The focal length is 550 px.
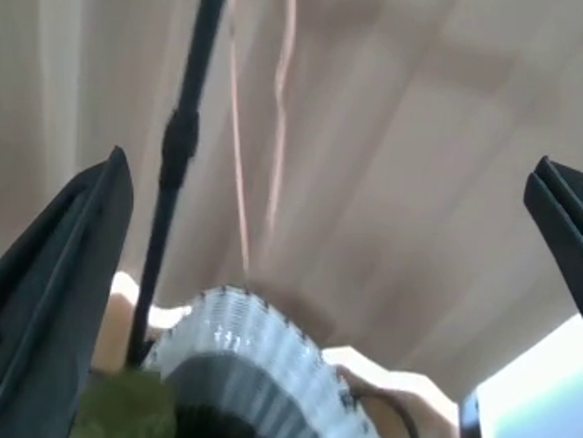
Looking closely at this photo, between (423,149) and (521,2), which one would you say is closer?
(521,2)

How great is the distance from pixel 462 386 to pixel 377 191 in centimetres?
59.1

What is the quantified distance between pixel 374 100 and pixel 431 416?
0.79m

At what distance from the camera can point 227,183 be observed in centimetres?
97.4

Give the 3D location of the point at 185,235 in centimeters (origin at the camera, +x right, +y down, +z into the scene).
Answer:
(-21.0, 3.3, 110.0)

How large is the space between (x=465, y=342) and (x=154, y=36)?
887 mm

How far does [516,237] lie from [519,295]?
14.4 cm

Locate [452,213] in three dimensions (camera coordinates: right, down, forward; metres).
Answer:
(0.288, -0.010, 0.978)

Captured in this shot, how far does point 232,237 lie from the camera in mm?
1087

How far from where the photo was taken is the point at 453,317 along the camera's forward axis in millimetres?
1157

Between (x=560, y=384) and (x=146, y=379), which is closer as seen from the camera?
(x=146, y=379)

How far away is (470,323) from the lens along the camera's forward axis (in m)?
1.16

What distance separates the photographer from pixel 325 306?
120.2 centimetres

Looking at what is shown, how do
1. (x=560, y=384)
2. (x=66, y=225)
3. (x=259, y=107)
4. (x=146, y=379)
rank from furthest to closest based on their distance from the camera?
(x=560, y=384), (x=259, y=107), (x=146, y=379), (x=66, y=225)

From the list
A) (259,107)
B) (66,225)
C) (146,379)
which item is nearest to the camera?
(66,225)

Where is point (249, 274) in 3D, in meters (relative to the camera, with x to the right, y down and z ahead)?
(-0.087, 0.117, 1.170)

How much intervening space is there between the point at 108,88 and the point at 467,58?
0.53 metres

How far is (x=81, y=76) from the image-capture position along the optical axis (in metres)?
0.82

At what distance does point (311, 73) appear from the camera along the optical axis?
779 mm

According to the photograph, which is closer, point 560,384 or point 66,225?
point 66,225

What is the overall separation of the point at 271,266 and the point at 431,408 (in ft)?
1.67

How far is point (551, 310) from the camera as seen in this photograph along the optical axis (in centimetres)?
107.4

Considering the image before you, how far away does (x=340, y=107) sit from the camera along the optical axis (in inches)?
32.37
